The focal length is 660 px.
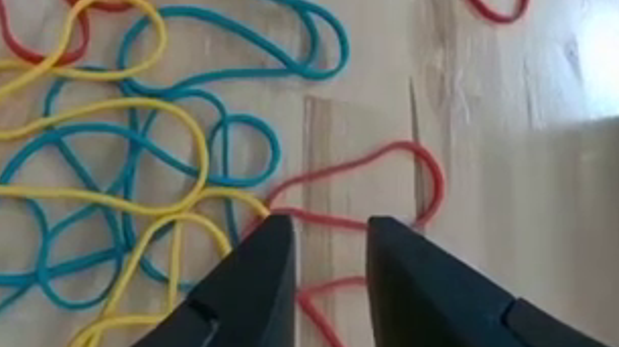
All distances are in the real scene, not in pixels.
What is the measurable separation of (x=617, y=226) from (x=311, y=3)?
0.15m

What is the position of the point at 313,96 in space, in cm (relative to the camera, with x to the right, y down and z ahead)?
(0.1, -2.7, 23.4)

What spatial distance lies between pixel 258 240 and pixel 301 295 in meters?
0.12

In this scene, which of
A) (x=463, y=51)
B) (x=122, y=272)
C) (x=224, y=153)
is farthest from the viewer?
(x=463, y=51)

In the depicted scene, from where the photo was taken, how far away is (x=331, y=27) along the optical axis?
0.25 meters

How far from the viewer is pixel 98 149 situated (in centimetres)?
19.7

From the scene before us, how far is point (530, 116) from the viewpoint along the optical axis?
27.2 centimetres

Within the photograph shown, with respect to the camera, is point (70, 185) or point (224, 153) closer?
point (70, 185)

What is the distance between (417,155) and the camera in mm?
244

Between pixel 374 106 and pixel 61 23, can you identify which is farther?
pixel 374 106

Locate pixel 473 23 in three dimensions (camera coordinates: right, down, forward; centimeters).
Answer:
(6.8, -6.3, 27.5)

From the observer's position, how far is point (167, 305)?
0.19 m

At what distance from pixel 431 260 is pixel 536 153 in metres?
0.19

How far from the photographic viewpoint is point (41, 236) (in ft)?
0.60

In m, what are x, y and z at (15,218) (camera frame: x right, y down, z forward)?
(-0.082, 0.012, 0.183)

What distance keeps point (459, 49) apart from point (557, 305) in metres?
0.10

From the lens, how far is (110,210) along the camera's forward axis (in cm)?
19.2

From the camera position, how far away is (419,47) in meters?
0.26

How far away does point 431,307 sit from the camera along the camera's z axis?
7.9 centimetres

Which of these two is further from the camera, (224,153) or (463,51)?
(463,51)

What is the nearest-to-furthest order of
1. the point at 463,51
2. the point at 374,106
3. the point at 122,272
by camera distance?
the point at 122,272, the point at 374,106, the point at 463,51

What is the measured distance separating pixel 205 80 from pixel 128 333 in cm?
8.4

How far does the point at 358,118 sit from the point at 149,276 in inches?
3.66
